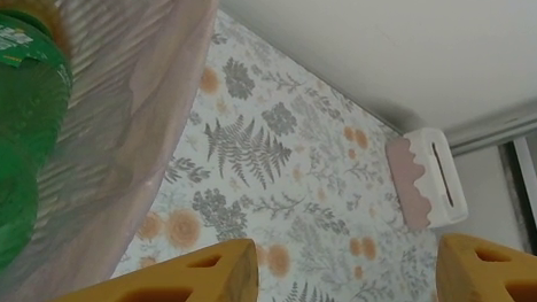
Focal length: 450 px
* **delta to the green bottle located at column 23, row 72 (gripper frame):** Left: 12.3 cm, up: 0.5 cm, forward: 8.6 cm
